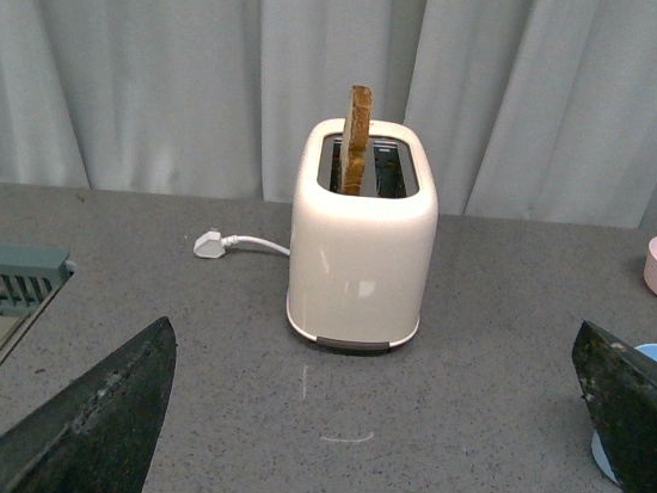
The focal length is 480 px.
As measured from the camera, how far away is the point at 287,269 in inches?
23.21

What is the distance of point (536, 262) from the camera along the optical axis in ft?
2.069

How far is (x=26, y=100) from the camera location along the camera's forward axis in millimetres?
667

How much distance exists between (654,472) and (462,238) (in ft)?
2.011

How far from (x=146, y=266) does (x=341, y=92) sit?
1.110 ft

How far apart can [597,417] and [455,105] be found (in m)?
0.602

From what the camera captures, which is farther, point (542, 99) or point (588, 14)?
point (542, 99)

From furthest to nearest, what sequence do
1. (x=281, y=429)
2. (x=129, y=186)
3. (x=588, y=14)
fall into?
(x=129, y=186)
(x=588, y=14)
(x=281, y=429)

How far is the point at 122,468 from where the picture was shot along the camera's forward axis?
7.8 cm

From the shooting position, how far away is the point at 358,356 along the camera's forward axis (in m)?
0.475

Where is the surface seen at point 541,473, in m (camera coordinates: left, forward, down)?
(-0.171, 0.379, 0.182)

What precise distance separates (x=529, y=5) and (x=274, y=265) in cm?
44.0

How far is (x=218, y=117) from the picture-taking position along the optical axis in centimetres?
67.7

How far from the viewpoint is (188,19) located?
0.602 metres

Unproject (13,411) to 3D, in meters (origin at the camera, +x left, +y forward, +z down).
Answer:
(0.270, 0.402, 0.141)

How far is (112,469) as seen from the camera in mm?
76

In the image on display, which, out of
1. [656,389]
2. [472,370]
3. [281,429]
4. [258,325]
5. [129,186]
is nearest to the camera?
[656,389]

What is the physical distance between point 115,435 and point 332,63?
60.6 centimetres

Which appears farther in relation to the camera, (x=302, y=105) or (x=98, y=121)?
(x=98, y=121)

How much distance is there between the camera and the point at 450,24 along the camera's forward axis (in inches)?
22.73

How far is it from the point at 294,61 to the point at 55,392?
0.468m

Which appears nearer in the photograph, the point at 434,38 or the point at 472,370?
the point at 472,370

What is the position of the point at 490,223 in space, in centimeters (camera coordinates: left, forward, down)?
(-24.1, 71.0, -3.4)
